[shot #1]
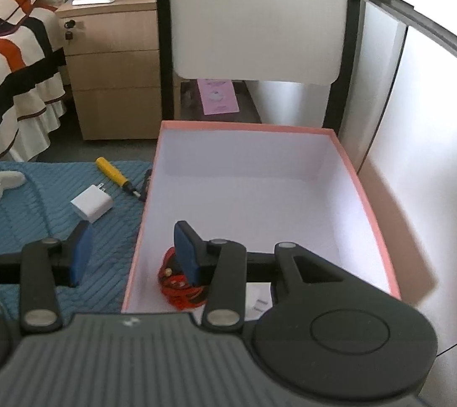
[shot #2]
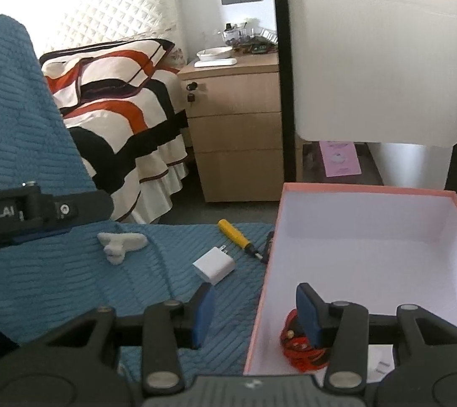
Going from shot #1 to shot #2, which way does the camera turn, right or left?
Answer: Left.
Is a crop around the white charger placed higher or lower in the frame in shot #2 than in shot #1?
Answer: Lower.
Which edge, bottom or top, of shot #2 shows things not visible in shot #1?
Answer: Top.
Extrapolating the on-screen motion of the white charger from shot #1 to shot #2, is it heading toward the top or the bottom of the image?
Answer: The bottom.
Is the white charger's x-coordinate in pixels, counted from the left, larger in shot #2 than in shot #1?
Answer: Yes.
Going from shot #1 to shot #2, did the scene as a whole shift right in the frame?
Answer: Yes.
